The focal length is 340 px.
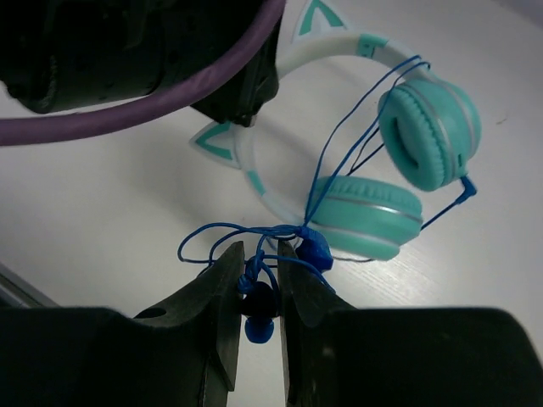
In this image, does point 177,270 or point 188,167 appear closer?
point 177,270

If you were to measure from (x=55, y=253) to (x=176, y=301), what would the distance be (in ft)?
1.188

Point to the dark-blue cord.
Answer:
(254,284)

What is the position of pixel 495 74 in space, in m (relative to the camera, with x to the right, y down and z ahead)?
(0.320, -0.190, 0.478)

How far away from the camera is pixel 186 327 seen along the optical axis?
0.040 m

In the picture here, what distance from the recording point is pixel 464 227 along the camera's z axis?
1.353 ft

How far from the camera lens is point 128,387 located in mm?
29

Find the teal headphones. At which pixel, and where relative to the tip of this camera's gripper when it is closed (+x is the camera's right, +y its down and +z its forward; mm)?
(400,170), offset (112, -50, 132)

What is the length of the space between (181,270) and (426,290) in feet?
0.928

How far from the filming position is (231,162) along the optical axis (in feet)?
0.937

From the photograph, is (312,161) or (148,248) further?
(312,161)

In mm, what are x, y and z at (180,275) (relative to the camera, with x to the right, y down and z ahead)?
(-103, 77, 373)

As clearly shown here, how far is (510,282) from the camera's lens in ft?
1.308

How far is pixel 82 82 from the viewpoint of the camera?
128mm

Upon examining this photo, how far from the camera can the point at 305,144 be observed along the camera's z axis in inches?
16.72

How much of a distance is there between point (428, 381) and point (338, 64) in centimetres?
48.5

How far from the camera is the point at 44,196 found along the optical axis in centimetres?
38.2

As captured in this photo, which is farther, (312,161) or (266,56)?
(312,161)

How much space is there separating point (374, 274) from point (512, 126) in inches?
11.51
